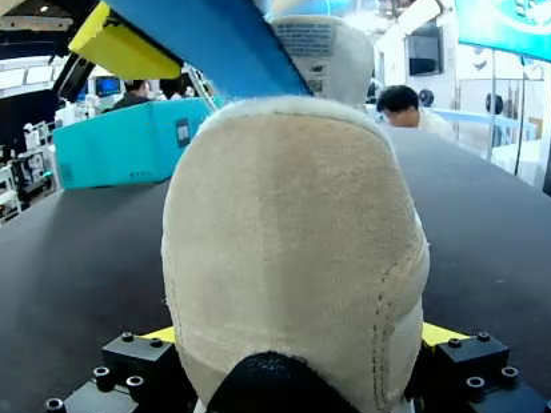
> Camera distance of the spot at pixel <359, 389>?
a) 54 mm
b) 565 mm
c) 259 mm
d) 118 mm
a
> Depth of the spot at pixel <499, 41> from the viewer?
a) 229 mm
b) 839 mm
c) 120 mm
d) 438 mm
b
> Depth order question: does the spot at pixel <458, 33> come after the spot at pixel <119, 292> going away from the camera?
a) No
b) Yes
b
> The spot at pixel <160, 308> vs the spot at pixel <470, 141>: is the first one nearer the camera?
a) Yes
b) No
a
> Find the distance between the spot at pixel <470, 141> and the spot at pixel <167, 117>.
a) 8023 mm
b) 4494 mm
b
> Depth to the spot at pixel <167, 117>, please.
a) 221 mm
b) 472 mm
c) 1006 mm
b
